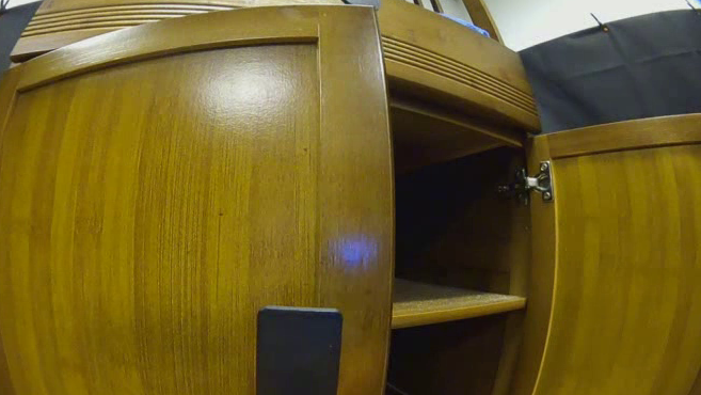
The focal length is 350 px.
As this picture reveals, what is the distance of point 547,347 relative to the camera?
0.31m

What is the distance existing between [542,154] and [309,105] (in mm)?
308

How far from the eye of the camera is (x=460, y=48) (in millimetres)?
335

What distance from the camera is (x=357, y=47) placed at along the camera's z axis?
168 mm

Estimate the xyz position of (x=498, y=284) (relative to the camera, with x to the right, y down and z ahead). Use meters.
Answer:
(0.195, 0.117, 0.398)

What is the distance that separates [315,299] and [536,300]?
1.030ft

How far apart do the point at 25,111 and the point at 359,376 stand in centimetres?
26.5

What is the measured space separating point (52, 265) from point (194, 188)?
9.5cm

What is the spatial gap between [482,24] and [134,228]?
0.54 meters

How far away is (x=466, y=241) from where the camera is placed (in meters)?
0.46

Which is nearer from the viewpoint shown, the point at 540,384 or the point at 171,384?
the point at 171,384

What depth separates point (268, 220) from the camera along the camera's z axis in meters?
0.15

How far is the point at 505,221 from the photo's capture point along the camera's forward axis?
401 mm

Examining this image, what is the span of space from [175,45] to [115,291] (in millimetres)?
152

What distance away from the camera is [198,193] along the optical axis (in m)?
0.15

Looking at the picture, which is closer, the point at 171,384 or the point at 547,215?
the point at 171,384

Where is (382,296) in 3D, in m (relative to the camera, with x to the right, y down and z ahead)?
(0.015, 0.049, 0.147)

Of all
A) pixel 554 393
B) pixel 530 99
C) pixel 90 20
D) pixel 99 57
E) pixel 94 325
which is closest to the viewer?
pixel 94 325

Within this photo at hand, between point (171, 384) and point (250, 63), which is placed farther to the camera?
point (250, 63)

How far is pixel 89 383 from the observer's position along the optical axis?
115mm

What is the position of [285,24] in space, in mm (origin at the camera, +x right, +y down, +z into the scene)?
(-30, -111, 165)

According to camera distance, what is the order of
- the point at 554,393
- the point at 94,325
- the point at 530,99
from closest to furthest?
the point at 94,325 < the point at 554,393 < the point at 530,99

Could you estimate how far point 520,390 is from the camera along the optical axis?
1.064 feet
